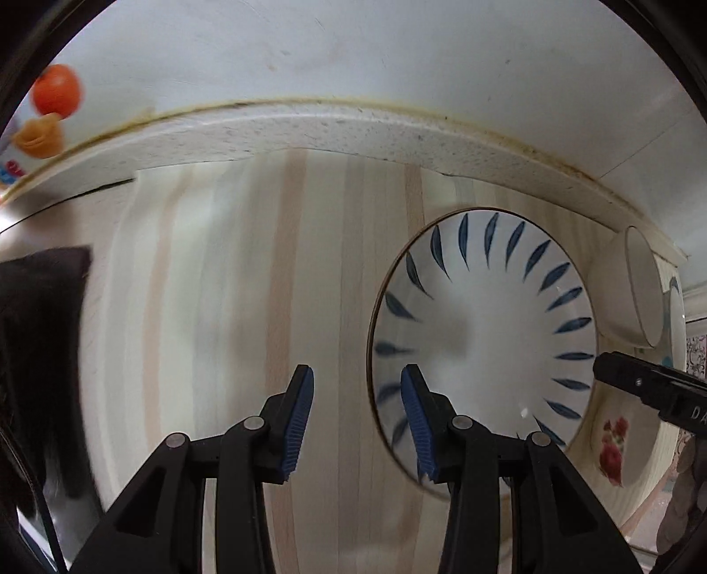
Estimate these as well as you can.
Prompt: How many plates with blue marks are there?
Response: There is one plate with blue marks.

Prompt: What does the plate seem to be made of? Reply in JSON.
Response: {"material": "ceramic"}

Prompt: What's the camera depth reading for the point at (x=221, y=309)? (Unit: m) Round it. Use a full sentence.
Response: From where the picture was taken, the point at (x=221, y=309) is about 0.14 m away.

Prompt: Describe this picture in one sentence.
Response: A black two-fingered gripper hovers over a white plate with blue leaf-shaped marks, which rests on a striped surface with cups to its right.

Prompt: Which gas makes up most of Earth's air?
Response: Nitrogen

